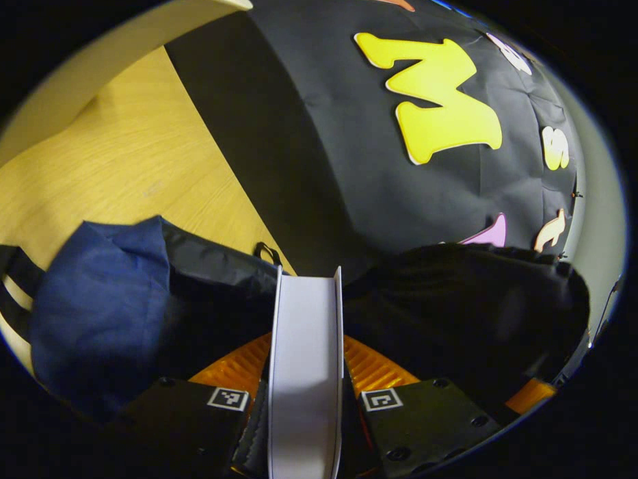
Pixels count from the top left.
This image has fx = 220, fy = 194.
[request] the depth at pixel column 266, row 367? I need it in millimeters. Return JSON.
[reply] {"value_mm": 88}
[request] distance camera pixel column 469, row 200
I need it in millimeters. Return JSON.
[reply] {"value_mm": 461}
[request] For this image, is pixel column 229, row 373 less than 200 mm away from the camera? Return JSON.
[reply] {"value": true}
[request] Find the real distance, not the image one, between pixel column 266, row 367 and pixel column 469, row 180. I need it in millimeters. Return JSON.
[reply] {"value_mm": 576}
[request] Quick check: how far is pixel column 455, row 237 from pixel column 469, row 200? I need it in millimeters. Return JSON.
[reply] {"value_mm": 123}
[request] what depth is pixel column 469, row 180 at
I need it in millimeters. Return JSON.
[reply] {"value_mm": 430}
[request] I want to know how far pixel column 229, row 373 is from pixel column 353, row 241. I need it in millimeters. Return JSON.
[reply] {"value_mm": 466}
